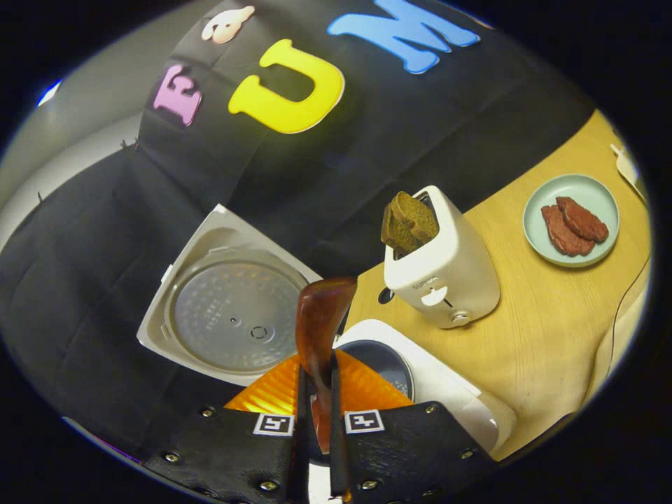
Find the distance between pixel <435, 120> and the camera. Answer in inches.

15.5 inches.

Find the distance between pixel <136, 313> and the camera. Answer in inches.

24.3 inches.

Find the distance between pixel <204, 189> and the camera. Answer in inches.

27.9 inches.

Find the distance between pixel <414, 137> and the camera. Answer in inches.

17.5 inches.

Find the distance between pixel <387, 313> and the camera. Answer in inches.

19.1 inches.

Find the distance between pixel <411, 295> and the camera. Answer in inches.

10.9 inches.

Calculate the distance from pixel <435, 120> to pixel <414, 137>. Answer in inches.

3.0 inches.

